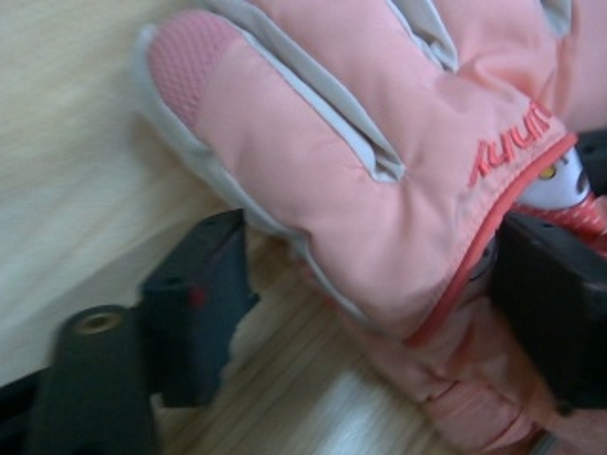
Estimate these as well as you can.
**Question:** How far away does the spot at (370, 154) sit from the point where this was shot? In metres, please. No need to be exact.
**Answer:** 0.09 meters.

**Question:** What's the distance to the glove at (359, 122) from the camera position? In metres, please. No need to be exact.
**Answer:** 0.09 meters.

